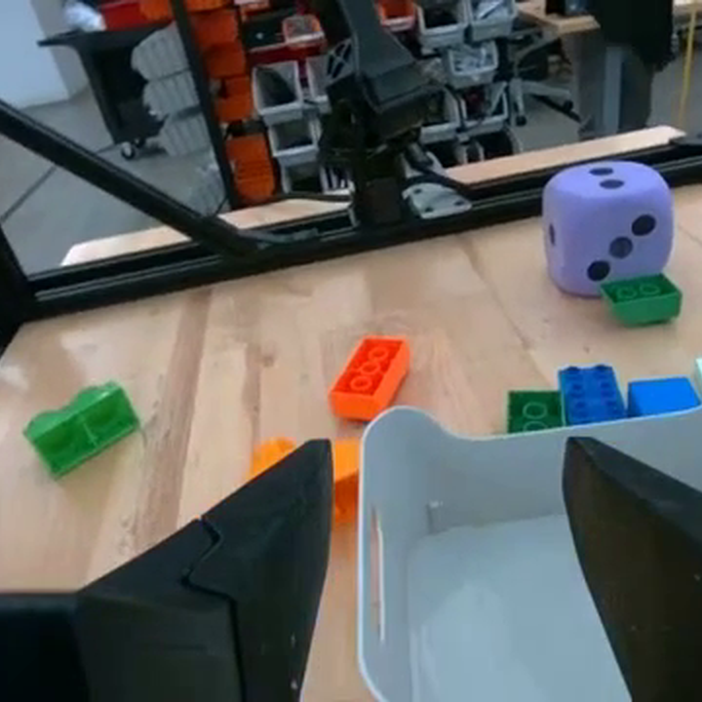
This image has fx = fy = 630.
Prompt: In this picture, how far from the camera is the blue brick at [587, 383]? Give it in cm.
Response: 36.4 cm

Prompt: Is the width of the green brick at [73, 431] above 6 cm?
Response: No

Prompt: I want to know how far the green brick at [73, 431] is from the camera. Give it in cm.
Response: 40.2 cm

